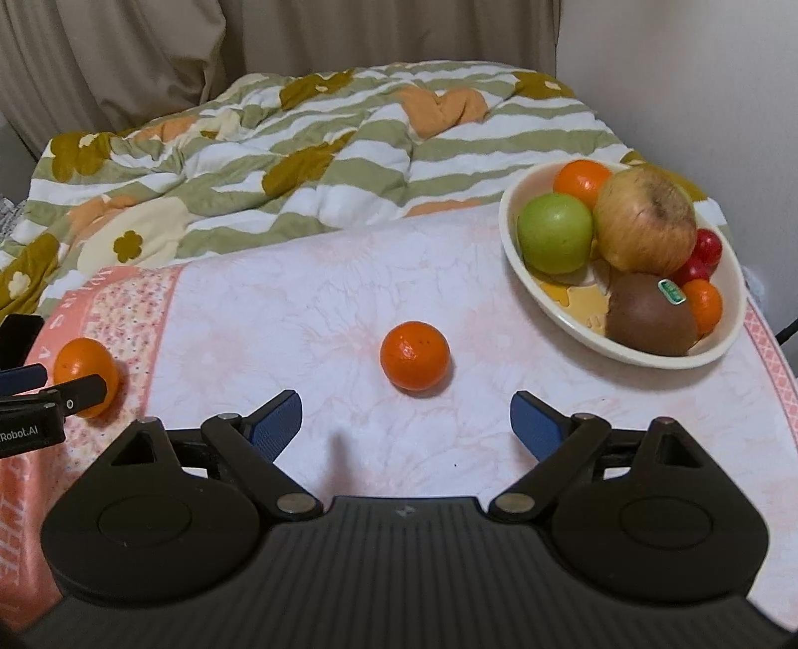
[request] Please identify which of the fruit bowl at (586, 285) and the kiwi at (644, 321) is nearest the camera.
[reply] the kiwi
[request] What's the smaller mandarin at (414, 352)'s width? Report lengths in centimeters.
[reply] 3.6 centimeters
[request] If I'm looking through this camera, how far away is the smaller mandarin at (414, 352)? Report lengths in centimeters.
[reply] 18.9 centimeters
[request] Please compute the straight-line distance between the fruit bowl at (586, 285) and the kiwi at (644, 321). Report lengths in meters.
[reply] 0.064 meters
